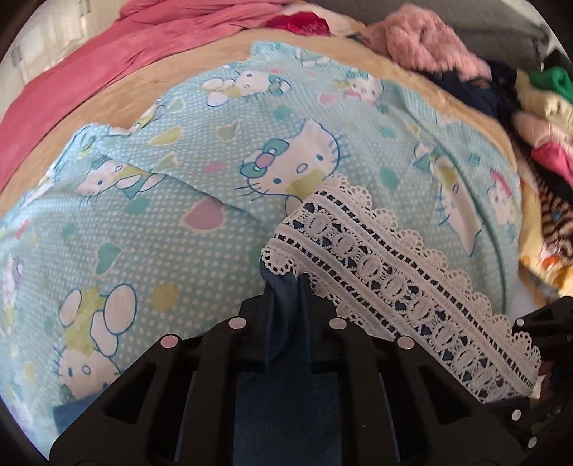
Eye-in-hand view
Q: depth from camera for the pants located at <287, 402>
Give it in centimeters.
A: 8 cm
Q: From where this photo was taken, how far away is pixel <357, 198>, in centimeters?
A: 12 cm
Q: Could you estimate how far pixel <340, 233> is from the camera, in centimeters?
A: 11 cm
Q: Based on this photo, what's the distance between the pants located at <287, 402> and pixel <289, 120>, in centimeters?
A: 22 cm
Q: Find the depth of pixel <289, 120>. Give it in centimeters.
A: 20 cm
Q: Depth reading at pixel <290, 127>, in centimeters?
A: 20 cm
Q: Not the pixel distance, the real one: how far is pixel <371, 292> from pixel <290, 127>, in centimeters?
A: 17 cm
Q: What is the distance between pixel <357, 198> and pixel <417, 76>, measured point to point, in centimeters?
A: 55 cm
